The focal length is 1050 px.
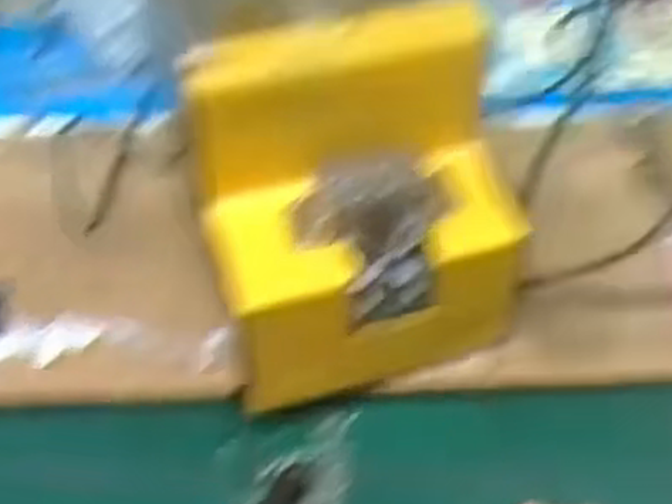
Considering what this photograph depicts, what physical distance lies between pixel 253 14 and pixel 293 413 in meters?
0.18

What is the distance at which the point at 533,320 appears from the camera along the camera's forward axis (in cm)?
48.6

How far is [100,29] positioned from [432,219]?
287 mm

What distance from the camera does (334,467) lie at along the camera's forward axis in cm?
46.3

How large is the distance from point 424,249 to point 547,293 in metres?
0.09

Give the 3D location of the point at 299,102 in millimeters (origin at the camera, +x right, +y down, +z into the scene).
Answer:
(-15, -59, 417)

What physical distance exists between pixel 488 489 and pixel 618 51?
26.9 cm

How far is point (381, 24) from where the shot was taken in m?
0.41

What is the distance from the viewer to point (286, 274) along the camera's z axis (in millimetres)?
421

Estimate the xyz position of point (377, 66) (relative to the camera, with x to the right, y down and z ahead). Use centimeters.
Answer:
(1.7, -7.4, 41.7)

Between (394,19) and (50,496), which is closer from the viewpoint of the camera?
(394,19)

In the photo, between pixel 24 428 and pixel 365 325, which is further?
pixel 24 428

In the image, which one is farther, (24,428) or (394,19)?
(24,428)

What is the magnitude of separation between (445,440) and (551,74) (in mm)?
231

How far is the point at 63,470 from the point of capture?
49.3cm

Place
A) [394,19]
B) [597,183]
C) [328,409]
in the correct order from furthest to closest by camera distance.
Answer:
[597,183]
[328,409]
[394,19]

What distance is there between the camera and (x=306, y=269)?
426 millimetres

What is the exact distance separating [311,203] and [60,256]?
17.2 centimetres

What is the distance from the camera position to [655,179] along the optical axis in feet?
1.79

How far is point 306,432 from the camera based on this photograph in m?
0.47

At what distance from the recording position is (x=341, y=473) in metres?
0.46

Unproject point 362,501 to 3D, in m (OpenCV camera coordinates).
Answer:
(0.012, 0.111, 0.469)

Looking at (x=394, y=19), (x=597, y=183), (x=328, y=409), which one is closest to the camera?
(x=394, y=19)
